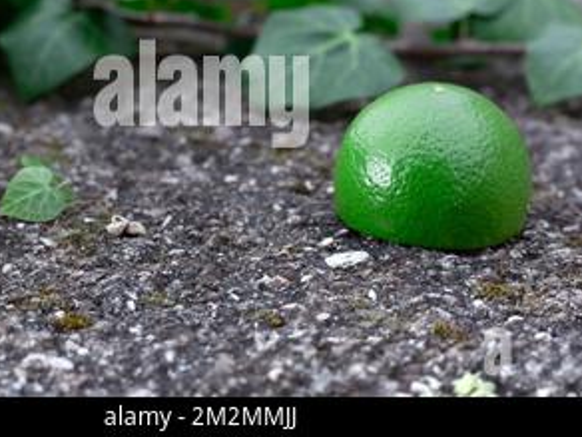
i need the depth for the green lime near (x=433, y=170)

Roughly 19 inches.

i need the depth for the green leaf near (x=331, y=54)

Roughly 23 inches.

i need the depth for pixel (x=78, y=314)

Roughly 18 inches.

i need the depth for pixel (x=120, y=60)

Roughly 25 inches.

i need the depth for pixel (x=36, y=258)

Roughly 19 inches.

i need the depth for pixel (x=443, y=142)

Roughly 19 inches.

